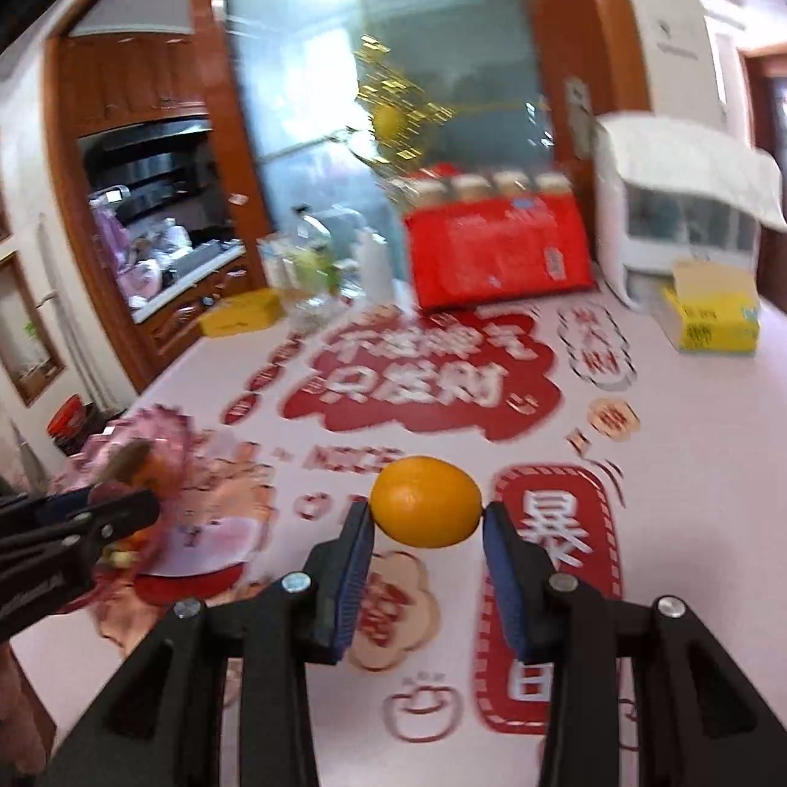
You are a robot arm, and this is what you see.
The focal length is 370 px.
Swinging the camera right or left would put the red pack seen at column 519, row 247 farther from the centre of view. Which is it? left
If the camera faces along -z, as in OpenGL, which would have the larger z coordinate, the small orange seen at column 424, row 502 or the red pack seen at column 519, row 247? the small orange
